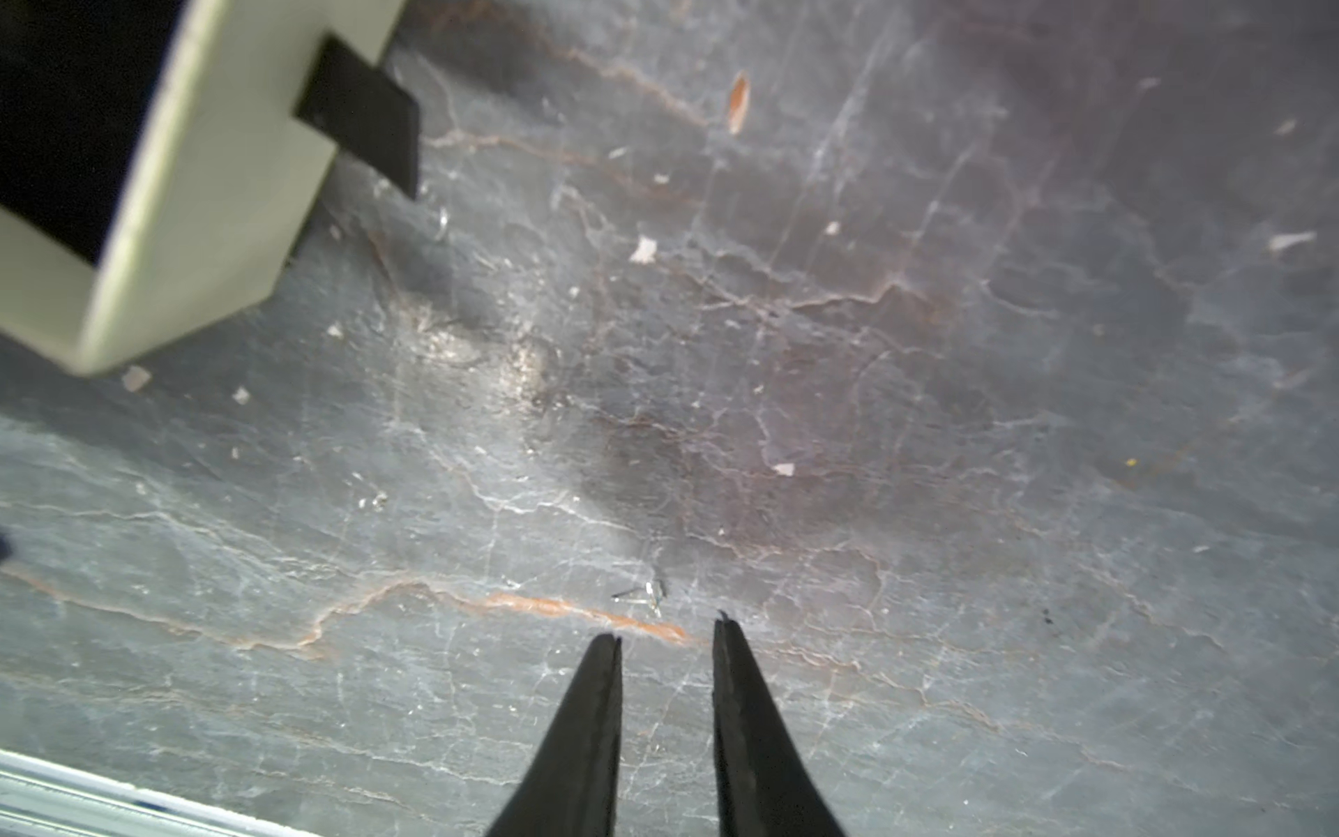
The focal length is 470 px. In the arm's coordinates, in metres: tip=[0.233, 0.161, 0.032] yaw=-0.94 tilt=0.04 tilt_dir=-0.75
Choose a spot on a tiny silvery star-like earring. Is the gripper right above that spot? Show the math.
Tiny silvery star-like earring: at (647, 593)
Spot straight below the gripper: (659, 577)
Gap right in the image ~ -0.003 m
Gap up in the image ~ -0.005 m
Image right, in the arm's axes = (cos(yaw), sin(yaw)) = (cos(-0.94), sin(-0.94)) = (0.590, -0.808)
Image up, in the arm's axes = (-sin(yaw), cos(yaw)) = (0.808, 0.590)
Move = gap right * image right + gap up * image up = -0.003 * (0.590, -0.808) + (-0.005) * (0.808, 0.590) = (-0.006, -0.001) m
Goal = tip + move = (0.233, 0.161) + (-0.006, -0.001) = (0.227, 0.160) m
Distance to move = sqrt((-0.006)**2 + (-0.001)**2) = 0.006 m
Lined up (within 0.02 m)? 0.006 < 0.02, so yes
